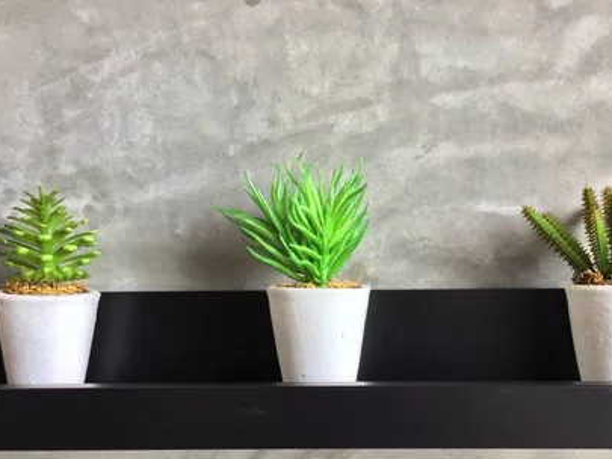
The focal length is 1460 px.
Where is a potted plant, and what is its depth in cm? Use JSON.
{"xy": [313, 269], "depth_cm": 101.0}
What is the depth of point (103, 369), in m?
1.062
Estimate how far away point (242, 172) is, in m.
1.076
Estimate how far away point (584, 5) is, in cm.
107.0
